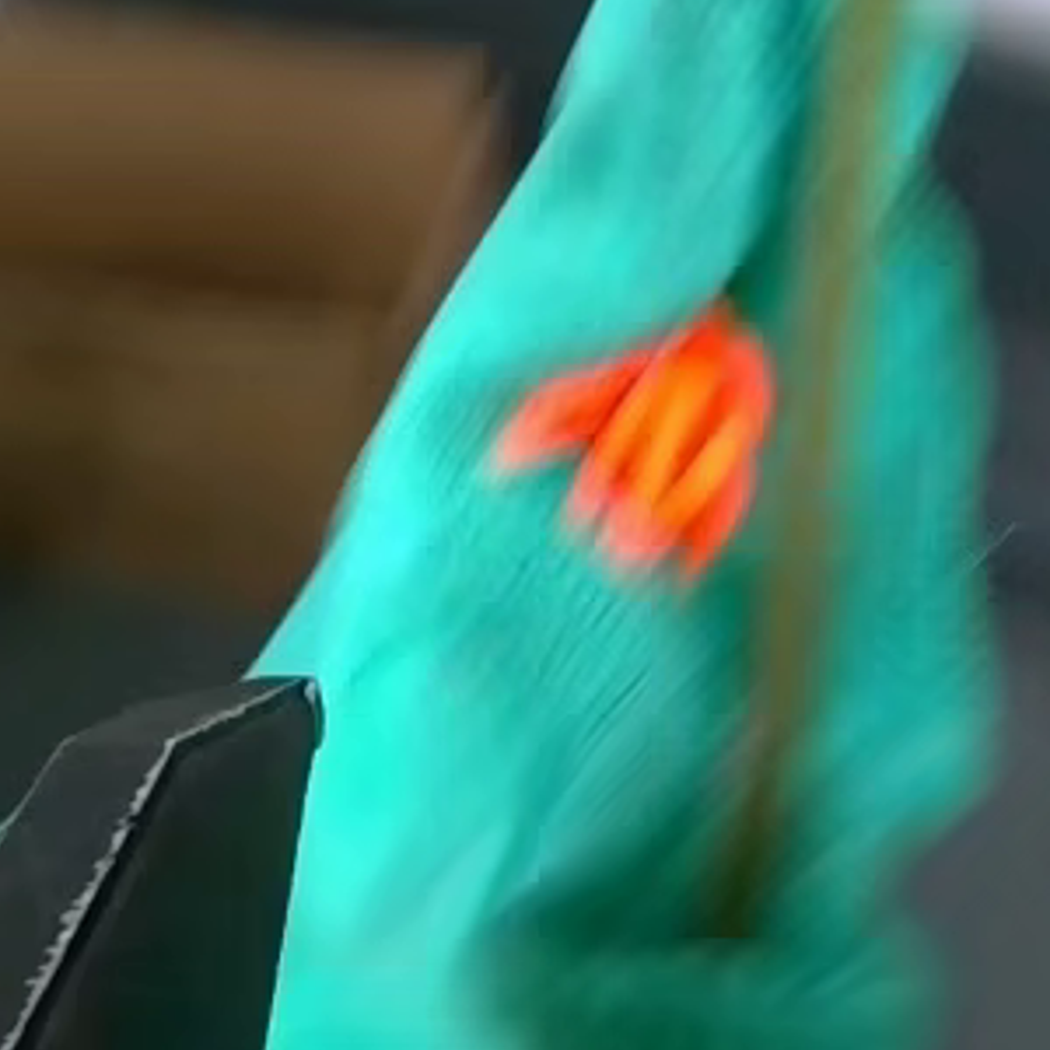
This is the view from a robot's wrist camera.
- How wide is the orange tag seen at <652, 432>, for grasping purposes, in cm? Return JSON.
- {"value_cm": 2.4}
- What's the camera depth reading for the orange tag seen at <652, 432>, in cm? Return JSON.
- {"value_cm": 12.7}
